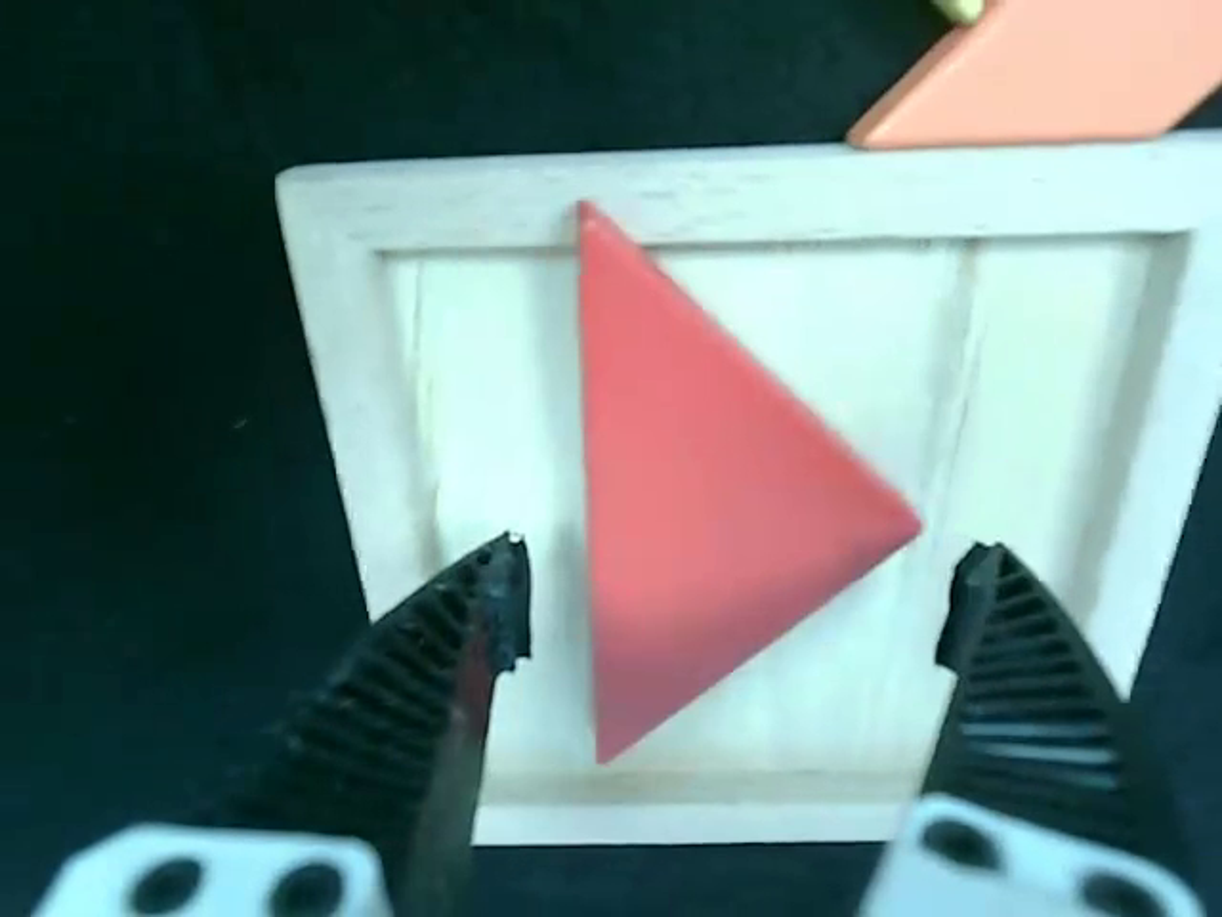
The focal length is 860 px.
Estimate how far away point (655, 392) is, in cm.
11.6
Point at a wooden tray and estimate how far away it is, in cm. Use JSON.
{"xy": [999, 316], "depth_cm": 12.6}
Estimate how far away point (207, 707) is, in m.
0.156
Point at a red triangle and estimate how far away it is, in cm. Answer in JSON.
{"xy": [736, 514], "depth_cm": 12.6}
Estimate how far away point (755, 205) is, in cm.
11.6
